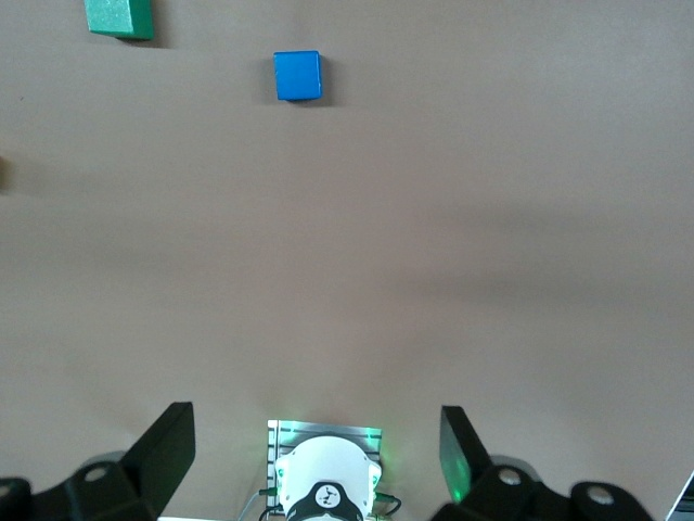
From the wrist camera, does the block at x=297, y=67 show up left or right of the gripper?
Left
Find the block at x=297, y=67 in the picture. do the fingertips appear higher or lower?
Lower
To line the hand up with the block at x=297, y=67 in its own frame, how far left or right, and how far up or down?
Left: 45 mm, up: 241 mm
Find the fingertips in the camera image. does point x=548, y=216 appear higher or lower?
Higher
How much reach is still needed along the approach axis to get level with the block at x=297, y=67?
About 336 mm
